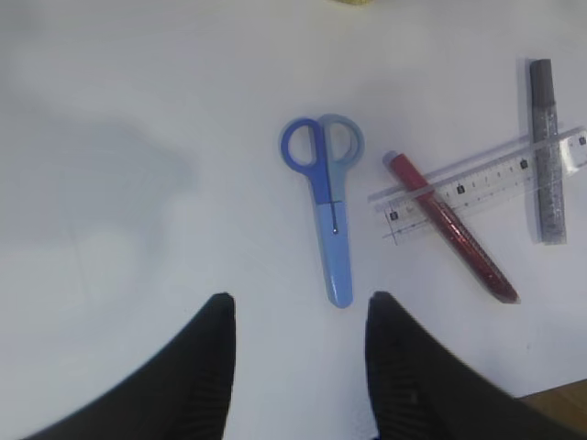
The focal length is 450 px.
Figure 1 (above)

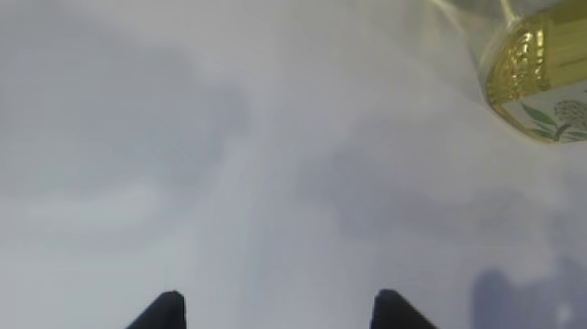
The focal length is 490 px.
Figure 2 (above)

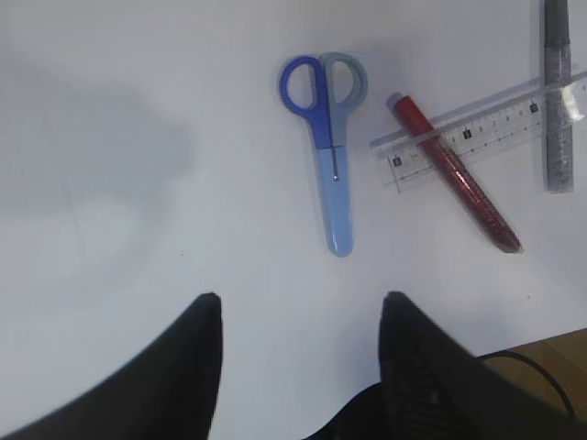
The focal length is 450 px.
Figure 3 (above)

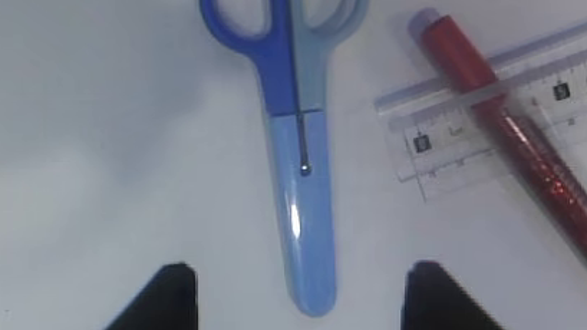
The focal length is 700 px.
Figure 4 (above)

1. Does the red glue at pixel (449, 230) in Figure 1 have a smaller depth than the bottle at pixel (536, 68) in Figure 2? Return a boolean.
False
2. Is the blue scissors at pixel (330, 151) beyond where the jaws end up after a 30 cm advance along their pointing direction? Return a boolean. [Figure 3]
False
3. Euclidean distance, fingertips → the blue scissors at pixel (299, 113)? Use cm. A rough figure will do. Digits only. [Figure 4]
11
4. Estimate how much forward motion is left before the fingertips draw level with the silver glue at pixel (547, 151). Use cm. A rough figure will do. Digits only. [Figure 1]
21
